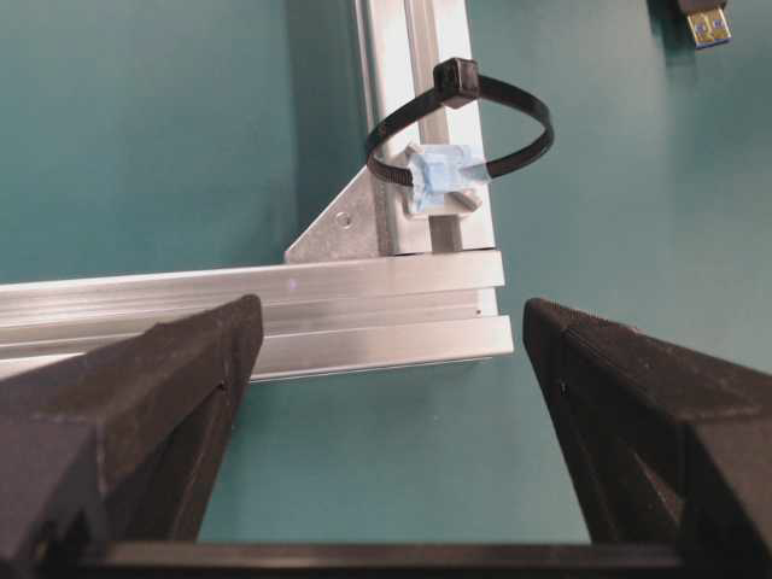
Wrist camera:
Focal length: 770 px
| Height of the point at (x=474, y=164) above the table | 0.037 metres. |
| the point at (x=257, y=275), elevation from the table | 0.030 metres. |
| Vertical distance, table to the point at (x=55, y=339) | 0.030 metres. |
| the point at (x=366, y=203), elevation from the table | 0.027 metres. |
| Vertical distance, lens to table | 0.228 metres. |
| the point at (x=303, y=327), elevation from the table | 0.029 metres. |
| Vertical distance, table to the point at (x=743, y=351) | 0.000 metres. |
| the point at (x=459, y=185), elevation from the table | 0.037 metres. |
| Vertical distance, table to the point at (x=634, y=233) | 0.000 metres. |
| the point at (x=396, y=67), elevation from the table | 0.030 metres. |
